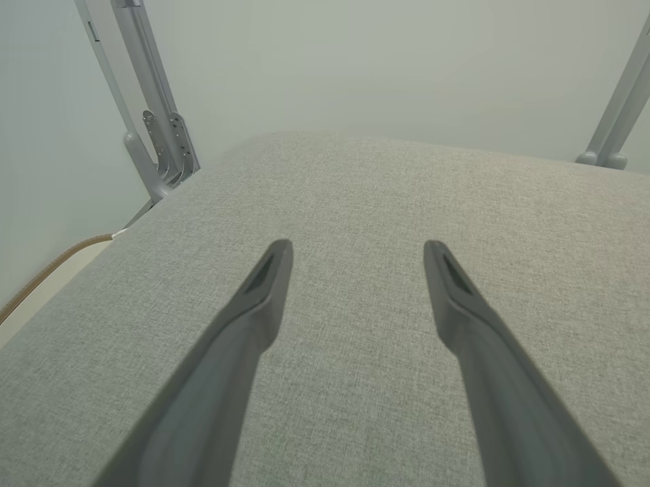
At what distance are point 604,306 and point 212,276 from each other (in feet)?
0.896

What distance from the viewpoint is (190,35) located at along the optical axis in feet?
2.155

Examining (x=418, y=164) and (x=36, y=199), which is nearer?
(x=418, y=164)

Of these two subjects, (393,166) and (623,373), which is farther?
(393,166)

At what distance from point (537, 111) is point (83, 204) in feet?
2.842

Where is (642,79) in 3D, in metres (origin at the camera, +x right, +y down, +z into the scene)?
(0.567, -0.294, 0.525)

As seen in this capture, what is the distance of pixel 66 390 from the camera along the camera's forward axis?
0.661ft

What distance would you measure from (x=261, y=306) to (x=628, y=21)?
2.451ft

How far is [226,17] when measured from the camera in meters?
0.619

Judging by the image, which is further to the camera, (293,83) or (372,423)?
(293,83)

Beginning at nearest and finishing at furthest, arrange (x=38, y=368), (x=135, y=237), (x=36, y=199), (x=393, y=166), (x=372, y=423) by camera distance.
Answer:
(x=372, y=423), (x=38, y=368), (x=135, y=237), (x=393, y=166), (x=36, y=199)

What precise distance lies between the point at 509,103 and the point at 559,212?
0.446m

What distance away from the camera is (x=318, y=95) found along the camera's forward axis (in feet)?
2.250

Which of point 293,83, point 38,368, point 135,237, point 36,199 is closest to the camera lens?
point 38,368

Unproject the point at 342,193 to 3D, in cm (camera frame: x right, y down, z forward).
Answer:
(1.7, -4.8, 31.6)

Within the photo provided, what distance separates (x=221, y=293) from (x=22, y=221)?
46.2 centimetres

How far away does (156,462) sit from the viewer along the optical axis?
0.182 feet

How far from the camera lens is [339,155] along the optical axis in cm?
37.4

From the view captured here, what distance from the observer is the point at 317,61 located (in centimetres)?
64.0

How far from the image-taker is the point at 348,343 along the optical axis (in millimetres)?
204

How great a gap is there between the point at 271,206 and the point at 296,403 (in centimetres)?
17.9

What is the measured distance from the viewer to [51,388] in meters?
0.204

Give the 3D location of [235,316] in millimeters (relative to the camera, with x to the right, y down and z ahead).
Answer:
(-21, 18, 82)
